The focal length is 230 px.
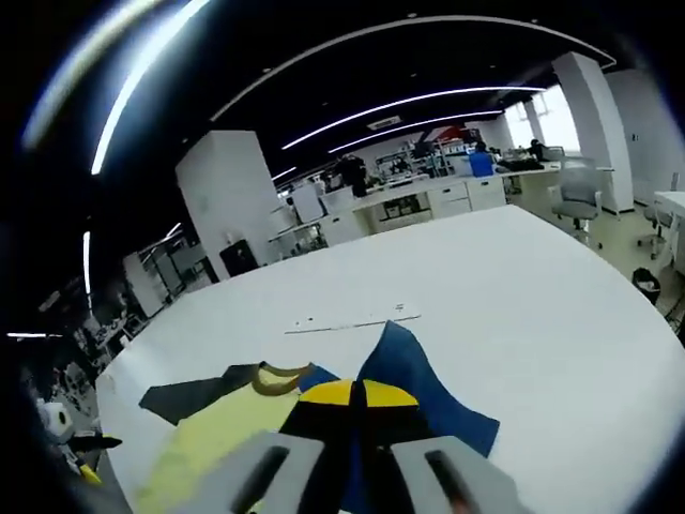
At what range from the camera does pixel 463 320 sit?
0.322 metres

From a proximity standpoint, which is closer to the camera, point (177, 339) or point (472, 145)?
point (177, 339)

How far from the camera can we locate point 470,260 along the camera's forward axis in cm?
48.2

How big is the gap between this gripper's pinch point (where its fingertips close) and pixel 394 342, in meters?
0.021

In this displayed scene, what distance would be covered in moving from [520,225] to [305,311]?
68.4cm

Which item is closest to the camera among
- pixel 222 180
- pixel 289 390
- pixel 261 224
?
pixel 289 390

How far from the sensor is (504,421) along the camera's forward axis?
15.6 centimetres

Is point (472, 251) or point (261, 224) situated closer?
point (472, 251)

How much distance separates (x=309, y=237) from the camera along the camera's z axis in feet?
10.409

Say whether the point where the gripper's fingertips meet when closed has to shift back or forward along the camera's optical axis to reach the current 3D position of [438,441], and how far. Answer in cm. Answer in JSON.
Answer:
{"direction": "back", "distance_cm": 7.4}

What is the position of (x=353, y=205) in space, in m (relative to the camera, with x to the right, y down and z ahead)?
(-0.008, -0.755, 2.373)

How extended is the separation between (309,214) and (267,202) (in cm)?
107.6

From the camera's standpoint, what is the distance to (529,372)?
0.190m

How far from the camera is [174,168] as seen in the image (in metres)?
2.326

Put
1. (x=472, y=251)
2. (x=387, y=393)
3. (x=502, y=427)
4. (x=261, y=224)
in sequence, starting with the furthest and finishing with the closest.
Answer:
(x=261, y=224) → (x=472, y=251) → (x=502, y=427) → (x=387, y=393)

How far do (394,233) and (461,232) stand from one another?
0.304m

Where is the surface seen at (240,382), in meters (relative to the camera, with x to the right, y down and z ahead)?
(-0.211, 0.200, 0.345)

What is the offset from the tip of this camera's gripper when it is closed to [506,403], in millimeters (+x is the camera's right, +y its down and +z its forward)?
(153, 84, 46)

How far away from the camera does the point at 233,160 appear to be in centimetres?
244.9

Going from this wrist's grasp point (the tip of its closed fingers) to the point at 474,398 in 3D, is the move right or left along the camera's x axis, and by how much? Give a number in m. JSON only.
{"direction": "right", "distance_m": 0.123}

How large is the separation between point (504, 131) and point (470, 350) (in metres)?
7.199

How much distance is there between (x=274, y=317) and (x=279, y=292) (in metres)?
0.175

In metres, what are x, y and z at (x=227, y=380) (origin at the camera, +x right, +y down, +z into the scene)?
(-0.249, 0.208, 0.357)

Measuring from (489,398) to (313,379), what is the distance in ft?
0.801

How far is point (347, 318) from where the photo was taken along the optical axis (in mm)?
450

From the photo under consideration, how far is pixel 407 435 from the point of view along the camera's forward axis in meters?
0.061

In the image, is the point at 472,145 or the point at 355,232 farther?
the point at 472,145
